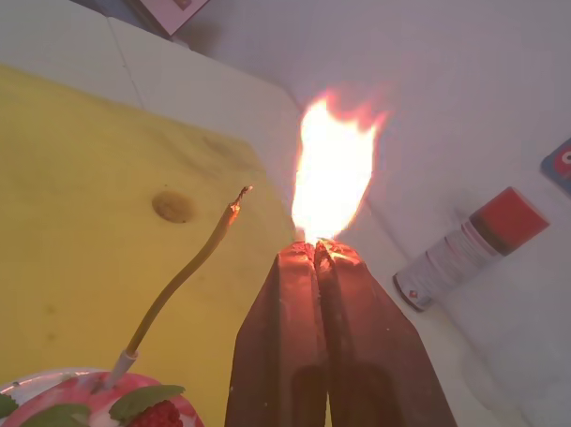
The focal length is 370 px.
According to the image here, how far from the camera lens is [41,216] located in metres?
0.240

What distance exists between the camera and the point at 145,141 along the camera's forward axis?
1.202ft

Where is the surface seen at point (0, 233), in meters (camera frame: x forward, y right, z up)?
(0.216, -0.171, -0.012)

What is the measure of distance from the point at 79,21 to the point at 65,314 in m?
0.456

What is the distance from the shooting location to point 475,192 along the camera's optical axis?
54.3 cm

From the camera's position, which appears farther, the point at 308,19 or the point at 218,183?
the point at 308,19

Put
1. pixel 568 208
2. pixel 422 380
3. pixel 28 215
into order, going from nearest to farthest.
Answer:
pixel 422 380 → pixel 28 215 → pixel 568 208

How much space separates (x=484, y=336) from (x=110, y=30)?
69.0cm

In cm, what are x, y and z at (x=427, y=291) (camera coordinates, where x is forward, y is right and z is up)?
(47.4, 18.1, -10.1)

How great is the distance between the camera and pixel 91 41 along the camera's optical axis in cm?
47.1

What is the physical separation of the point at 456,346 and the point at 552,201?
22.9 centimetres

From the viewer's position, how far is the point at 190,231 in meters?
0.317

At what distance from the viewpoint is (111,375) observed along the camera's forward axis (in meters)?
0.142

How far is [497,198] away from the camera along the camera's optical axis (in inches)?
17.26

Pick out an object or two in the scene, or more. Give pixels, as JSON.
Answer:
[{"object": "thin yellowish candle", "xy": [183, 272]}]

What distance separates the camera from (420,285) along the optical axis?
47.6 cm

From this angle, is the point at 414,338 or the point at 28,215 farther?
the point at 28,215

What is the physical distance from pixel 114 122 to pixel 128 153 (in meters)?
0.045
